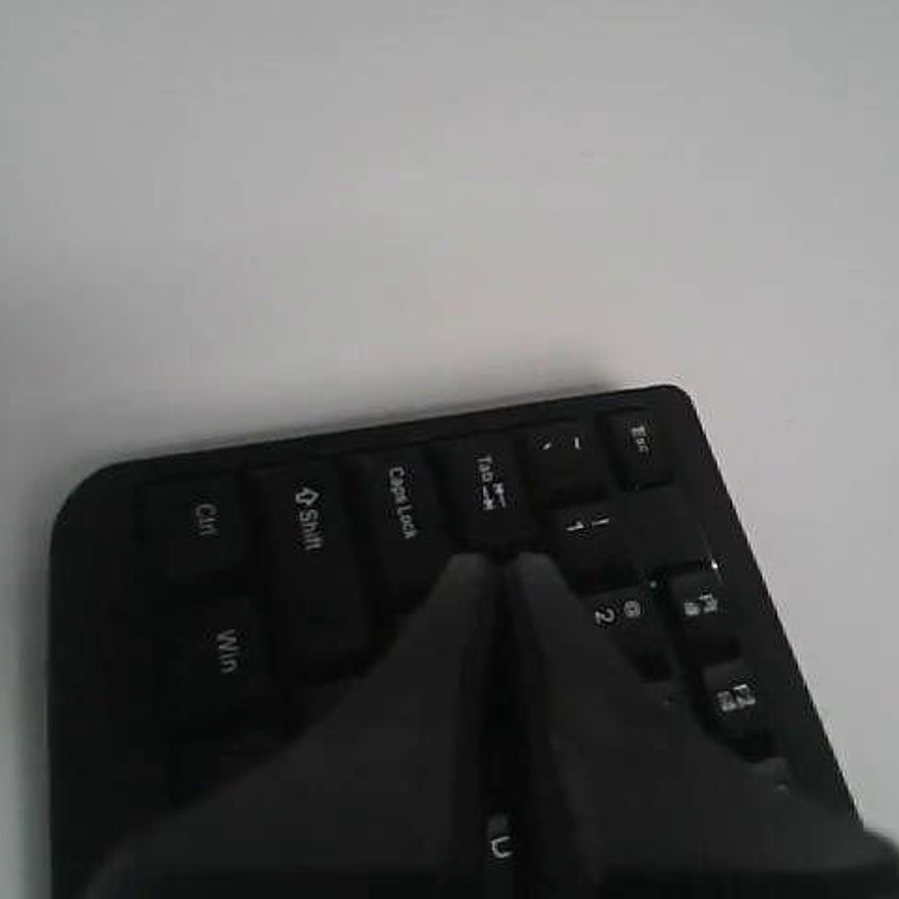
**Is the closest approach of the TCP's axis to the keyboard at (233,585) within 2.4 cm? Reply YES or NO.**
NO

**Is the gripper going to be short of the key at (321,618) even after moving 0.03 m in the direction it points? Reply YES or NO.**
YES

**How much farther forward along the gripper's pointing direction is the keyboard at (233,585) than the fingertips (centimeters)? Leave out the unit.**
4.9

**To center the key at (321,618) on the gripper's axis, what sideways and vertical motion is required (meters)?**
left by 0.032 / down by 0.022

